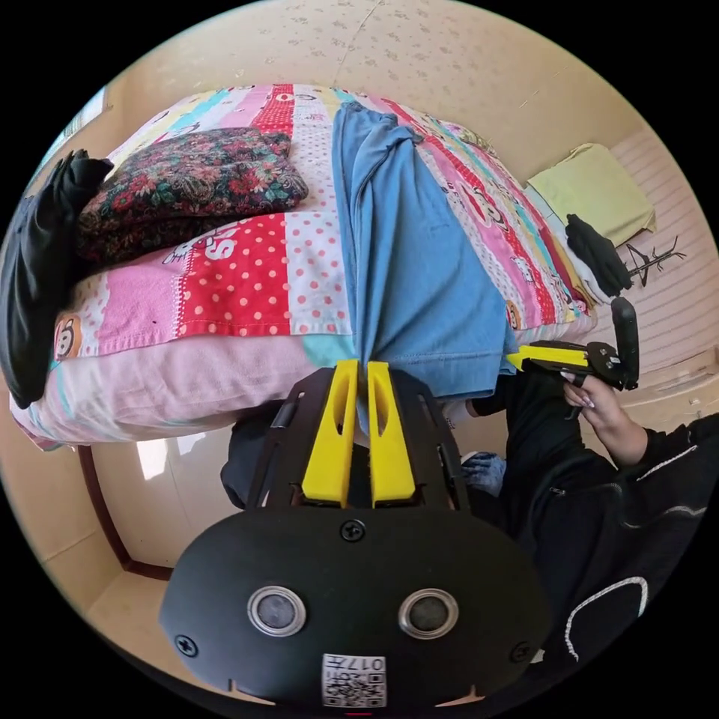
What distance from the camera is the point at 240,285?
16.4 cm

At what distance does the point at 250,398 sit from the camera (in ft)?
0.585

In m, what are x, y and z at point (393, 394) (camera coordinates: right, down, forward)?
(0.015, 0.013, 0.100)

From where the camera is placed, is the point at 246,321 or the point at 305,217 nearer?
the point at 246,321

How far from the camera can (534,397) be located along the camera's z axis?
1.305 feet

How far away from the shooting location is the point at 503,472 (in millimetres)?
360

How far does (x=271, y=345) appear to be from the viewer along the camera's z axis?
0.557 feet

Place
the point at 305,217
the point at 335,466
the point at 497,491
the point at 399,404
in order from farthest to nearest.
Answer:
the point at 497,491, the point at 305,217, the point at 399,404, the point at 335,466

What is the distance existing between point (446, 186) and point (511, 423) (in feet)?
2.011

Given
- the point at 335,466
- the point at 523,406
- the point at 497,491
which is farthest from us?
the point at 523,406

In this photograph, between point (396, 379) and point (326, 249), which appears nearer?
point (396, 379)

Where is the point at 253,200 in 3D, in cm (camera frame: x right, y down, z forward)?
(-11.9, -18.4, 17.1)

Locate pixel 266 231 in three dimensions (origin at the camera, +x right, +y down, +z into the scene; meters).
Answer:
(-0.101, -0.143, 0.184)

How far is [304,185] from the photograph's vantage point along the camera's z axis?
0.621 feet

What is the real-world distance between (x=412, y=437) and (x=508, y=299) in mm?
358

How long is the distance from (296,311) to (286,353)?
0.038 meters

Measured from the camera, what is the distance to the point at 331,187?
232mm

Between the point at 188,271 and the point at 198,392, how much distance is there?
111 mm

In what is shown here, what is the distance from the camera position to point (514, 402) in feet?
1.482

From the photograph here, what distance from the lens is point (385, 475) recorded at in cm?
6.6

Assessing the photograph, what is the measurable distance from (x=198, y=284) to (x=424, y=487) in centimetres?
20.3

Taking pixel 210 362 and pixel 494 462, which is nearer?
pixel 210 362

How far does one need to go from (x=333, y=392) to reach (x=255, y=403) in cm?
12.3
